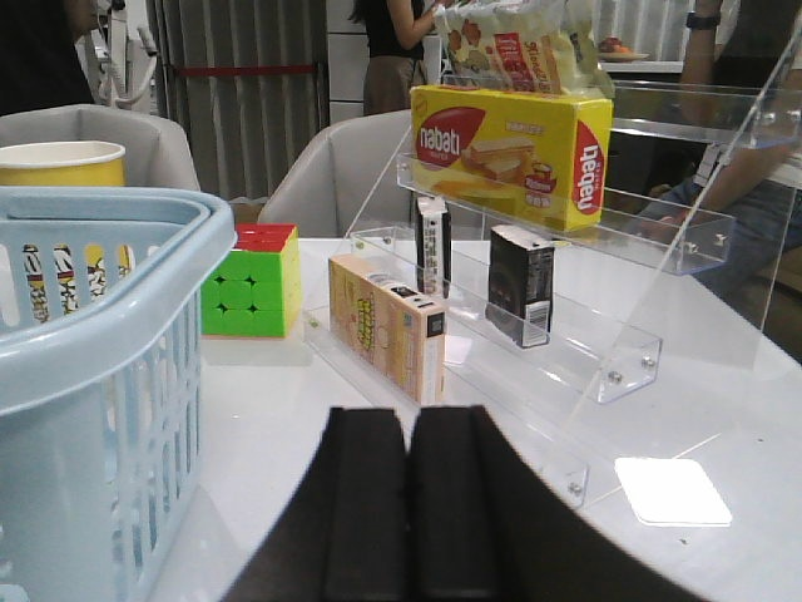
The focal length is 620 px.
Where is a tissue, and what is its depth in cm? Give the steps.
Pixel: (519, 285)
Opposite edges: (517, 343), (524, 230)
Size in pixels = √((524 - 517)² + (343 - 230)²) = 113 px
Actual size ≈ 7.8 cm
Distance from the camera = focal length × actual size / size in pixels = 620 × 7.8 / 113 = 42.8 cm
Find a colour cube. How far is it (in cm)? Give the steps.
Pixel: (251, 282)
Opposite edges: (251, 225), (251, 337)
Size in pixels = 337 - 225 = 112 px
Actual size ≈ 11.5 cm
Distance from the camera = focal length × actual size / size in pixels = 620 × 11.5 / 112 = 63.7 cm
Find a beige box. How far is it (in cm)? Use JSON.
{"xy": [386, 326], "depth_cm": 50.2}
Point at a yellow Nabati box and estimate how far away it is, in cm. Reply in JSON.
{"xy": [509, 139], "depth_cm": 46.7}
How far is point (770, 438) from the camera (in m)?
0.46
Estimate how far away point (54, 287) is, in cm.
38.7
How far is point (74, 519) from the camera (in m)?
0.23
